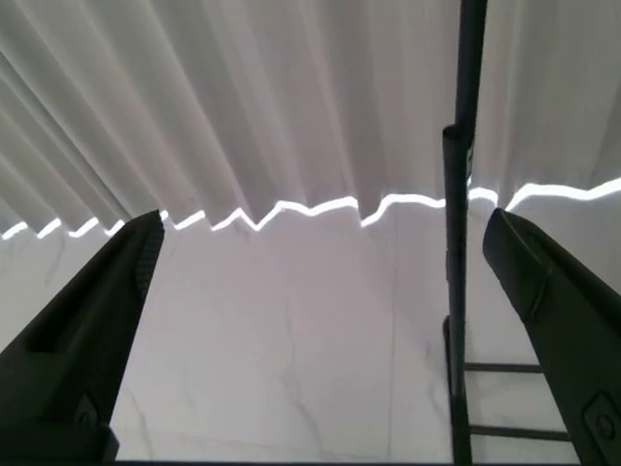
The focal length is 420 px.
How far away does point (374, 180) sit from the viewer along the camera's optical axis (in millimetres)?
1370

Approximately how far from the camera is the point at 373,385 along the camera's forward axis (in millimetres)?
1053

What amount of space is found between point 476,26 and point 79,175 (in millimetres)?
1507

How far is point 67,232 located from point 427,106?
4.927 ft

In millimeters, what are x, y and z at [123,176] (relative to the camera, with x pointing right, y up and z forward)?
(-674, 202, 1475)

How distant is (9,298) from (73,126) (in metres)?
0.762

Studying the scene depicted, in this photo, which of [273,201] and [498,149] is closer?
[498,149]

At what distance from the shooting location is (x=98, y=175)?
4.803 ft

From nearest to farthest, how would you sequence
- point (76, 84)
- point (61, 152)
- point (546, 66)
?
1. point (546, 66)
2. point (76, 84)
3. point (61, 152)

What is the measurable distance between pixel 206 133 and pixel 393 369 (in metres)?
0.880

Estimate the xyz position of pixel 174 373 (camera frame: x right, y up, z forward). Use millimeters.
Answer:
(-395, -406, 1187)

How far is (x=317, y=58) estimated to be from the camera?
1.083 meters

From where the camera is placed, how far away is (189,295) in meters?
1.368

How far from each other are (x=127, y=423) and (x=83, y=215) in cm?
93.1

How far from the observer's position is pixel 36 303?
1.501m

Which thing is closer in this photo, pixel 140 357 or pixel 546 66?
pixel 546 66

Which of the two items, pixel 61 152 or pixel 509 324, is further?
pixel 61 152

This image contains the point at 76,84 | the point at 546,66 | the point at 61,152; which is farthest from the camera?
the point at 61,152

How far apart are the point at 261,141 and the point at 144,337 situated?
28.06 inches

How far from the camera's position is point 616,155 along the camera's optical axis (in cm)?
118.1

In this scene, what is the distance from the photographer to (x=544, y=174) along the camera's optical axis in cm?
126.9

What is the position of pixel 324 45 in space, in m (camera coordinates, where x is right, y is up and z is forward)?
(0.033, 0.466, 1.048)

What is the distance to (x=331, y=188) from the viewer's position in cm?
143.6
